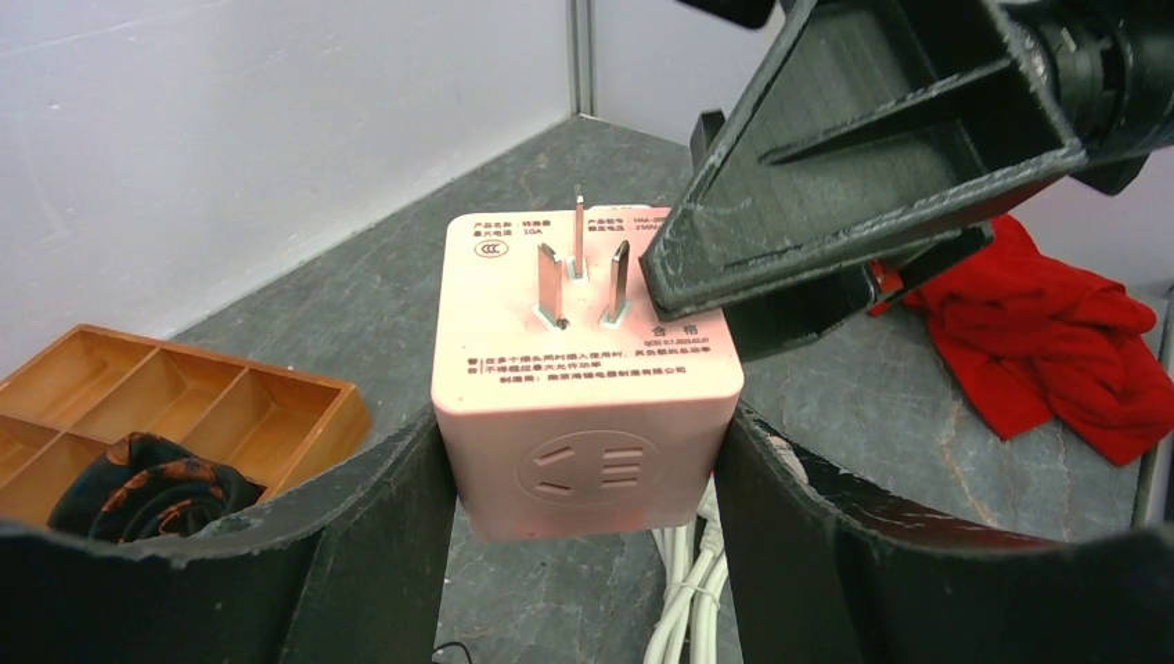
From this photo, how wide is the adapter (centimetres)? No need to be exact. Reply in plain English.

About 6 cm across.

